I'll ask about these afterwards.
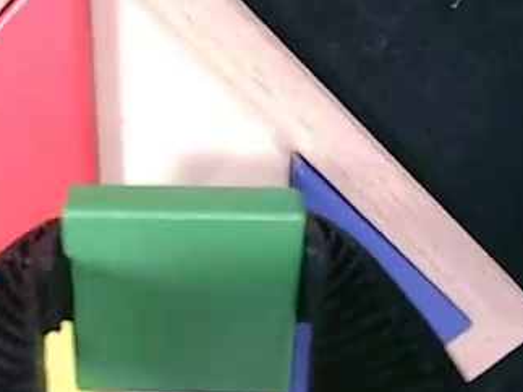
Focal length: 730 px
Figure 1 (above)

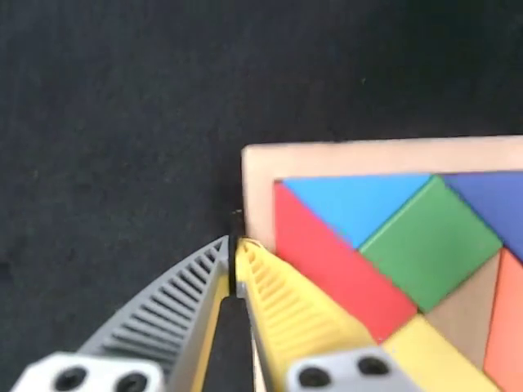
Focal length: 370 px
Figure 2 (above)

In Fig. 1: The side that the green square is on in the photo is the left.
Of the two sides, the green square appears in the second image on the right.
